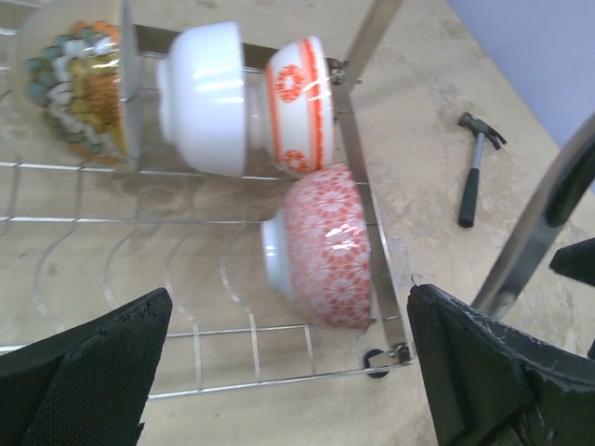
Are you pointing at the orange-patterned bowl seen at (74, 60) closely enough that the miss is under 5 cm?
Nope
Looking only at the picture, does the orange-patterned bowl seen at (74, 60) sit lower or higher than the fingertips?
Higher
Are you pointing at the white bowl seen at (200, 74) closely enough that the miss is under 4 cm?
Nope
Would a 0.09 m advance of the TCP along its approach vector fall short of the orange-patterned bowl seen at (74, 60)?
Yep
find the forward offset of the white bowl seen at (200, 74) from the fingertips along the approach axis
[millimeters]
156 mm
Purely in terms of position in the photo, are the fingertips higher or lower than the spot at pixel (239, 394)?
Higher
